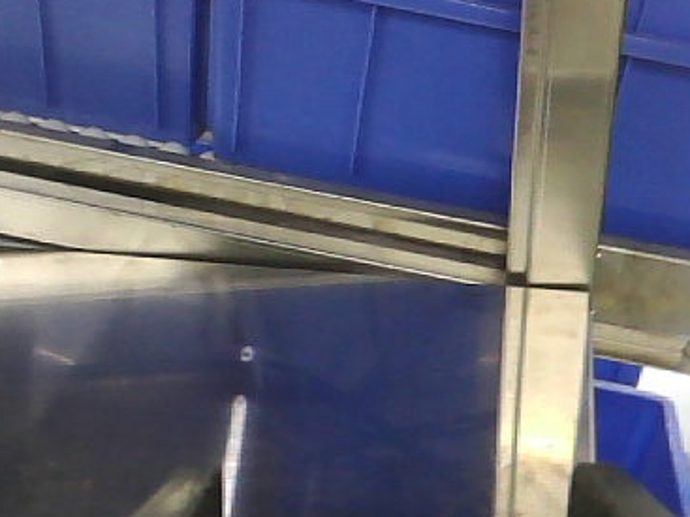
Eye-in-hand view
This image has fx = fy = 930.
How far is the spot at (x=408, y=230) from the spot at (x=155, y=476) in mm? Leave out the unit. 310
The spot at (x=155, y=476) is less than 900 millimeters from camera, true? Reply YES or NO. YES.
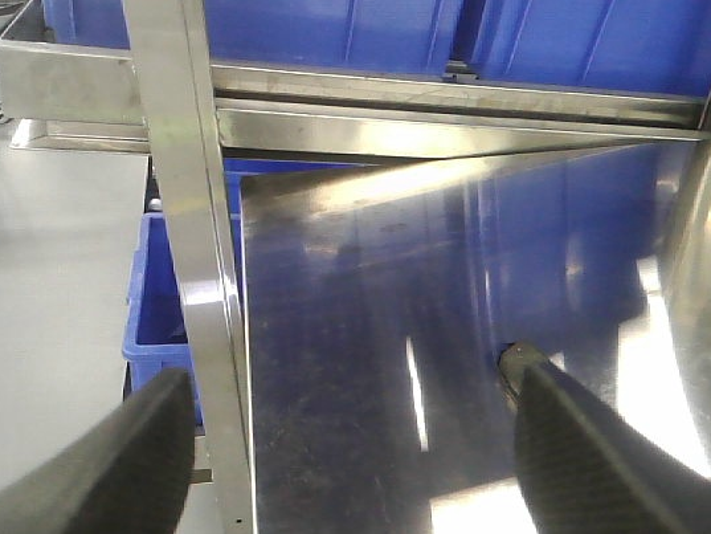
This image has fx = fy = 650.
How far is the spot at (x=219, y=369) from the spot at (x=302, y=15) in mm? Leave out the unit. 412
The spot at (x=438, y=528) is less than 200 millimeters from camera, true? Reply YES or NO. NO.
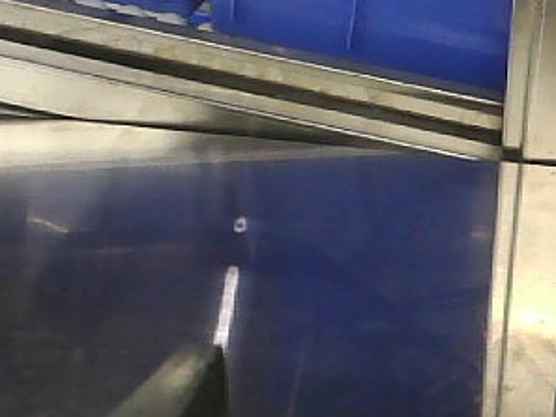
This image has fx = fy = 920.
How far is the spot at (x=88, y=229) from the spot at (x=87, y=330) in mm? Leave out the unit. 105
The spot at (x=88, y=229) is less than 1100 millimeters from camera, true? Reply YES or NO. YES.
